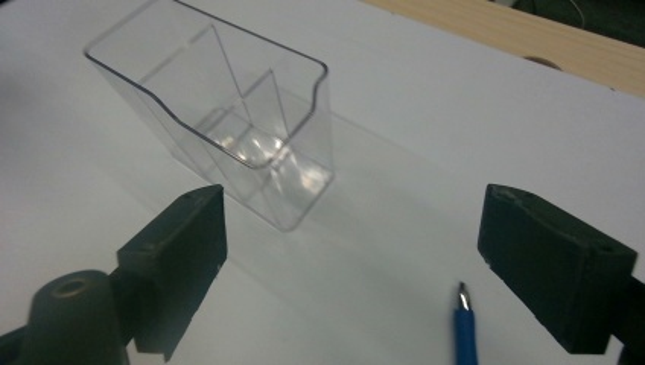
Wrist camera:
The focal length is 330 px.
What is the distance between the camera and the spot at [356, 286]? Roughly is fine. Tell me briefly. From the viewpoint of this photo, the spot at [356, 286] is 8 inches away.
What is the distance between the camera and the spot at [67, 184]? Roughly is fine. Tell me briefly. From the viewpoint of this photo, the spot at [67, 184] is 10 inches away.
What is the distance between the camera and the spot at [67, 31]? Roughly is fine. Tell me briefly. From the viewpoint of this photo, the spot at [67, 31] is 14 inches away.
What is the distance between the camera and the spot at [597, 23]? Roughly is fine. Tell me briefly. From the viewpoint of this photo, the spot at [597, 23] is 48 inches away.
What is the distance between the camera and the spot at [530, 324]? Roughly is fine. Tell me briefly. From the viewpoint of this photo, the spot at [530, 324] is 7 inches away.
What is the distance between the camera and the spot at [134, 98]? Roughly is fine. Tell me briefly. From the viewpoint of this photo, the spot at [134, 98] is 8 inches away.
